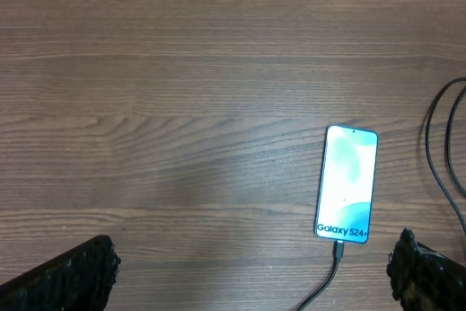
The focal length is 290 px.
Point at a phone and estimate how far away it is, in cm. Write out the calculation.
Location: (350, 155)
Opposite edges: (340, 240), (354, 128)
Apparent size = √((354 − 340)² + (240 − 128)²) = 113 px
Real size ≈ 15.8 cm
Depth = focal length × real size / apparent size = 290 × 15.8 / 113 = 40.5 cm
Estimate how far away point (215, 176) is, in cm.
39.9
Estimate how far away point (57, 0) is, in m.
0.409
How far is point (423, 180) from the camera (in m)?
0.427
